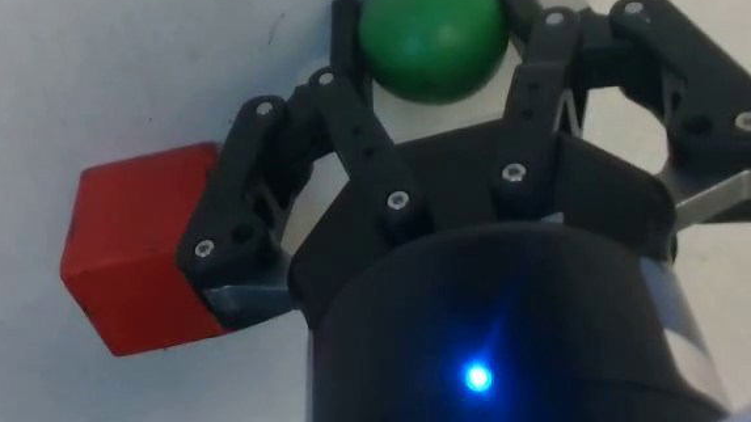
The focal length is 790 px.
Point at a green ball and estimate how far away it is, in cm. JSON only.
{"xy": [431, 32], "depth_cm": 22.1}
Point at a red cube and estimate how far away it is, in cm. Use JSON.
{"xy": [135, 205], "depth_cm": 27.0}
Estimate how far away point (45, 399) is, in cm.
38.3
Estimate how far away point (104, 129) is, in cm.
28.1
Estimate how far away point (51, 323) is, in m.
0.35
